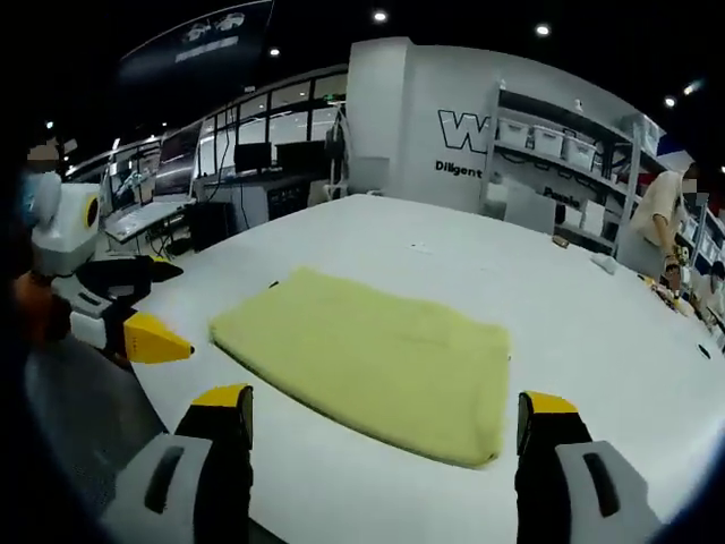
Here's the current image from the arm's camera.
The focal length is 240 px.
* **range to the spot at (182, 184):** 0.45 m
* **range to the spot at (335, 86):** 2.69 m
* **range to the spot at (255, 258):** 0.48 m
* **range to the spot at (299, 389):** 0.22 m
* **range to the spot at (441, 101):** 2.02 m
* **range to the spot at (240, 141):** 3.68 m
